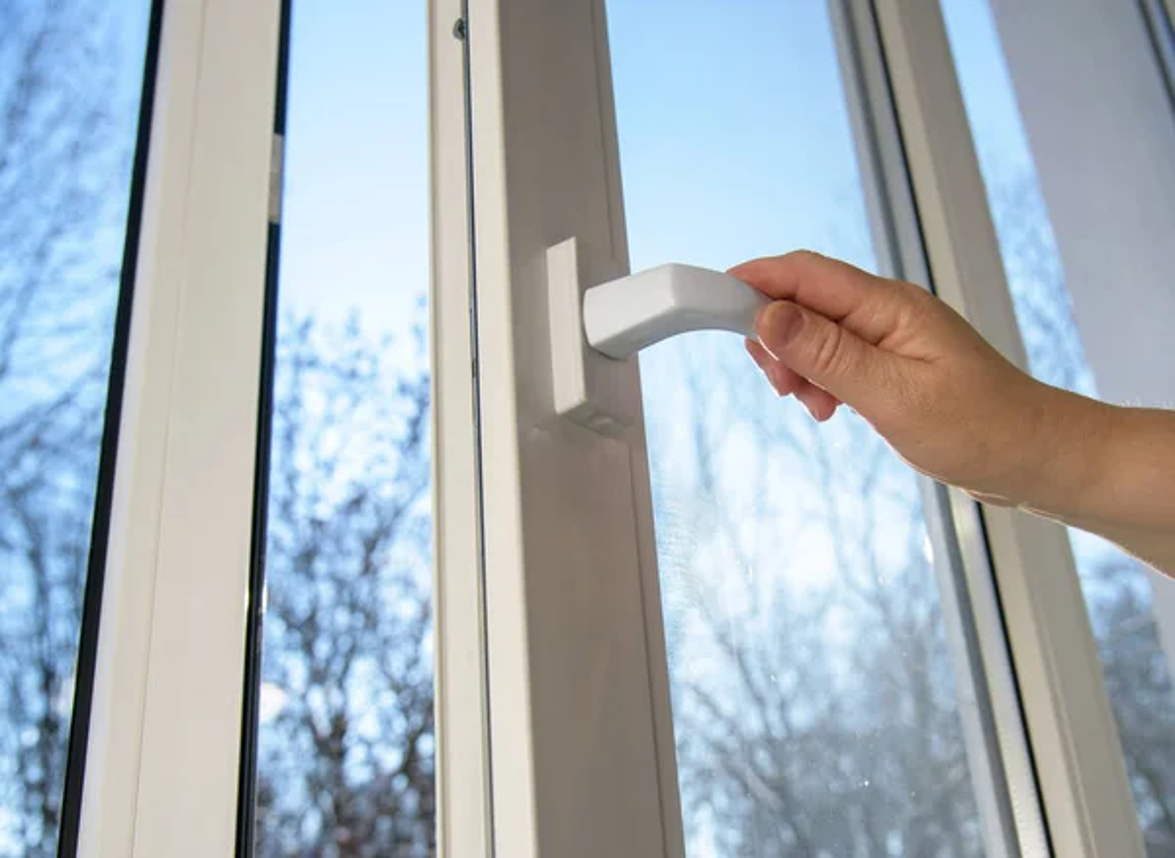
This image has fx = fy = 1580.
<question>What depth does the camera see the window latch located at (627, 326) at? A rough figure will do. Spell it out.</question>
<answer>seventy centimetres</answer>
